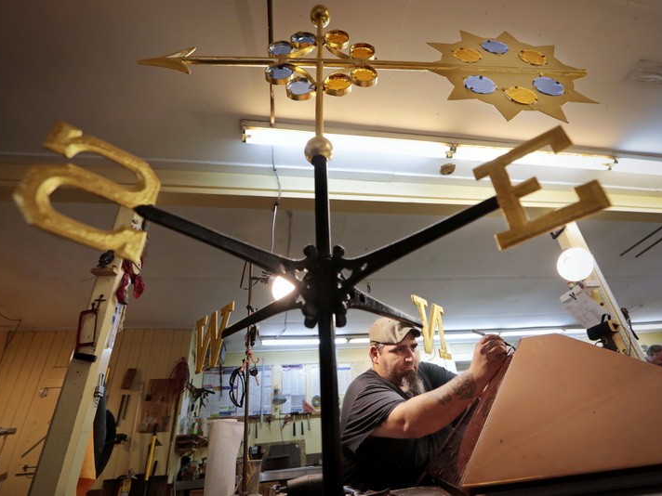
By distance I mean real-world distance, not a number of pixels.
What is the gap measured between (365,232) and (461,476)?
320 cm

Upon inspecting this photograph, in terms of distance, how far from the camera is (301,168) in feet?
9.24

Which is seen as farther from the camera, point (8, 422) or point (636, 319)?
point (636, 319)

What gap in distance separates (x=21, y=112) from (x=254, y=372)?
237cm

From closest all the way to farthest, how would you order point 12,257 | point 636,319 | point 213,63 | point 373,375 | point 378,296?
point 213,63
point 373,375
point 12,257
point 378,296
point 636,319

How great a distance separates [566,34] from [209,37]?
84.7 inches

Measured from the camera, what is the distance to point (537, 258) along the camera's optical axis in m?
4.62

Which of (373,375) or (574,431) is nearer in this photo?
(574,431)

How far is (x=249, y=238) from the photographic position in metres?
3.76

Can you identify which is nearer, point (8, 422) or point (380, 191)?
point (380, 191)

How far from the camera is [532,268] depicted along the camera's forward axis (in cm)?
495

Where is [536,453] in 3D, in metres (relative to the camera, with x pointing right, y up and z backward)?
(0.38, -0.38, -0.60)

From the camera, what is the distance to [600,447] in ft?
1.95

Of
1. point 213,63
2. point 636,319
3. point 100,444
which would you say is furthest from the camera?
point 636,319

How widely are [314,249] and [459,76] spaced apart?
72cm

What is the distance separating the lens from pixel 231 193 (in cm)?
272

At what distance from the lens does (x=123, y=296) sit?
7.74ft

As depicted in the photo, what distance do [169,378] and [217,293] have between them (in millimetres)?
2384

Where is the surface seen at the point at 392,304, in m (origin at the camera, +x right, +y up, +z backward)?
(1.14, -1.04, -6.00)

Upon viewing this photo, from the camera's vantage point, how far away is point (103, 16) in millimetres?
1730

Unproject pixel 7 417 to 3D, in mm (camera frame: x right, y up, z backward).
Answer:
(-5681, -2981, -5645)

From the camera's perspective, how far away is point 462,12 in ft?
6.02

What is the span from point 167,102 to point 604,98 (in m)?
3.13
